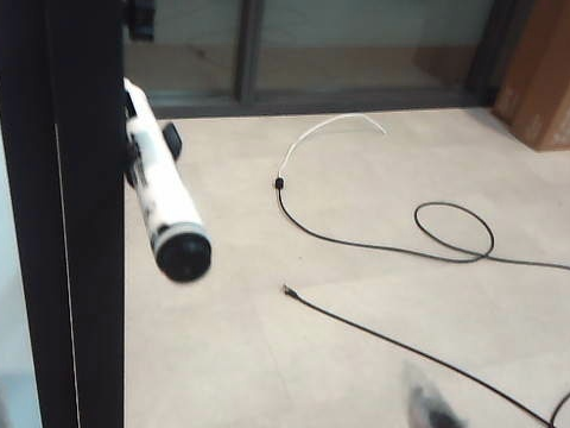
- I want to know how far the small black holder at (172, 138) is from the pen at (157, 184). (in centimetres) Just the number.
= 4.6
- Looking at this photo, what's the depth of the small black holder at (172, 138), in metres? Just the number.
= 0.203
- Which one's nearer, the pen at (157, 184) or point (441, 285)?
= pen at (157, 184)
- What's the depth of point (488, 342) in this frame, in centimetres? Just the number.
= 130.6
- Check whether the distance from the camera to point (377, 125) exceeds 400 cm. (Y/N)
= N.
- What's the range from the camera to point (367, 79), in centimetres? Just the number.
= 216.2
